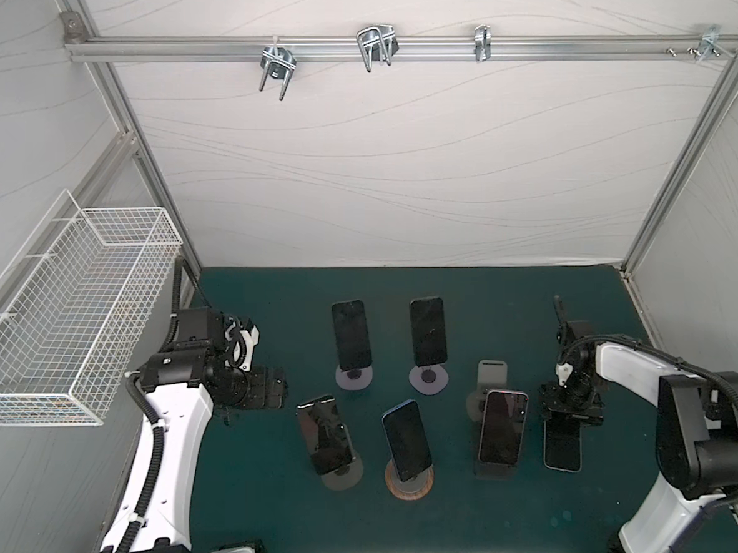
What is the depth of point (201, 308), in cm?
62.2
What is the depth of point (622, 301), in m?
1.199
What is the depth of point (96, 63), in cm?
83.9
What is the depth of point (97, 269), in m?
0.795
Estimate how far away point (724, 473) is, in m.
0.496
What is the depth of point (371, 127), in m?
0.950
